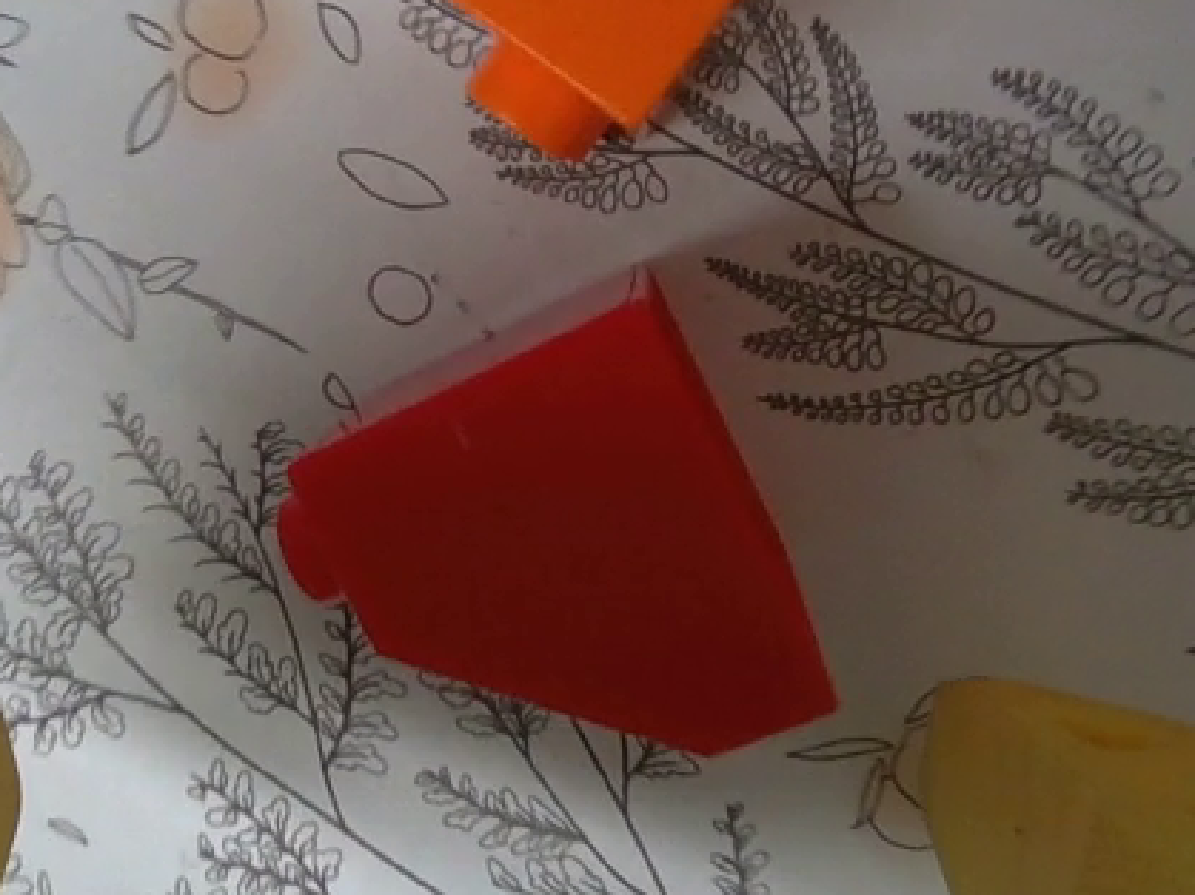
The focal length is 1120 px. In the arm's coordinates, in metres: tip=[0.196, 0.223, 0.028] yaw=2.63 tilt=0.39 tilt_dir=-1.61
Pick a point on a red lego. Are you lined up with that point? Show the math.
Red lego: pixel (546, 531)
Spot straight below the gripper: (502, 651)
Offset right in the picture: about 0.008 m
Offset up in the picture: about 0.021 m
Picture right, in the arm's axes = (cos(yaw), sin(yaw)) = (cos(2.63), sin(2.63)) = (-0.872, 0.490)
Picture up, in the arm's axes = (-sin(yaw), cos(yaw)) = (-0.490, -0.872)
Move = offset right * picture right + offset up * picture up = 0.008 * (-0.872, 0.490) + 0.021 * (-0.490, -0.872) = (-0.017, -0.014) m
Goal = tip + move = (0.196, 0.223) + (-0.017, -0.014) = (0.179, 0.209) m
Distance to move = sqrt((-0.017)^2 + (-0.014)^2) = 0.022 m
Lined up (within 0.02 m)? 0.022 >= 0.02, so no
